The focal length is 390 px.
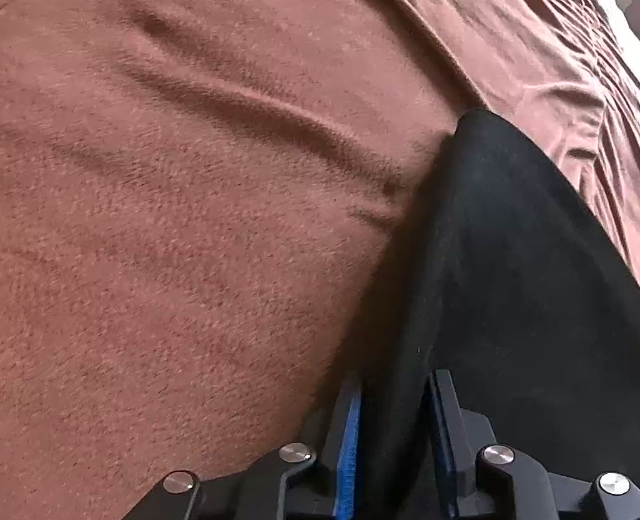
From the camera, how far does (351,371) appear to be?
0.442 feet

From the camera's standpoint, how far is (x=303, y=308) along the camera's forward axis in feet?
0.44

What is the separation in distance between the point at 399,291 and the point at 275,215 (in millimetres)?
59

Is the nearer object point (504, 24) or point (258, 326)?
point (258, 326)

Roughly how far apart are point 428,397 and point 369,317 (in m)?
0.04

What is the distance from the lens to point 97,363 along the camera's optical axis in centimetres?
9.8

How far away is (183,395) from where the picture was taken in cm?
10.7

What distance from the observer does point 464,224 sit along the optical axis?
16.3cm

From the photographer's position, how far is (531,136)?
9.79 inches

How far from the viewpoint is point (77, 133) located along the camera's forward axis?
11.3 centimetres

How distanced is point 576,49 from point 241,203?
0.49 meters

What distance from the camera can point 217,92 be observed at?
141 mm

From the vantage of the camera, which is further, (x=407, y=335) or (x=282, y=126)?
(x=282, y=126)

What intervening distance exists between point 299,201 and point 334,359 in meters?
0.06

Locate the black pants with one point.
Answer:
(516, 284)

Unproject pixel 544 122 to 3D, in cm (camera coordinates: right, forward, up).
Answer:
(18.4, 27.1, 12.2)

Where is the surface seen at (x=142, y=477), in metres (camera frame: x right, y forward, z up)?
(-0.056, 0.093, -0.062)

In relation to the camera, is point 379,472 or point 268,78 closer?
point 379,472

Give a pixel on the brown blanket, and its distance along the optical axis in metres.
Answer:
(173, 191), 0.125 metres
